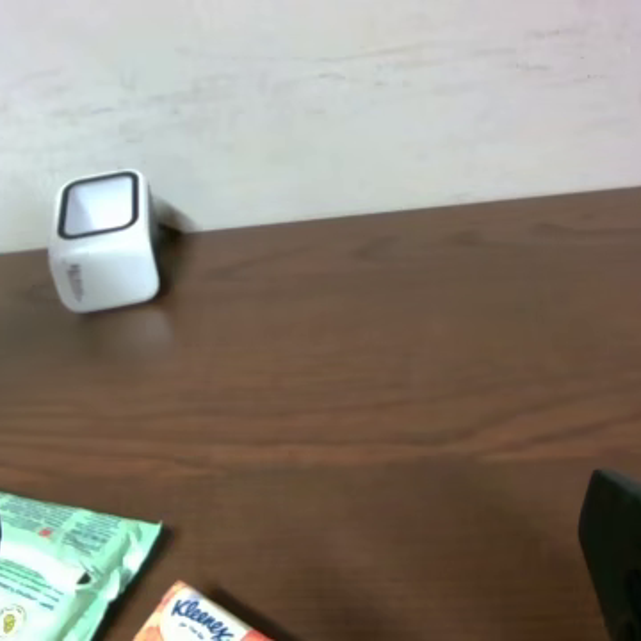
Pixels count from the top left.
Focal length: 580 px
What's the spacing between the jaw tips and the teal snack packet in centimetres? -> 20.1cm
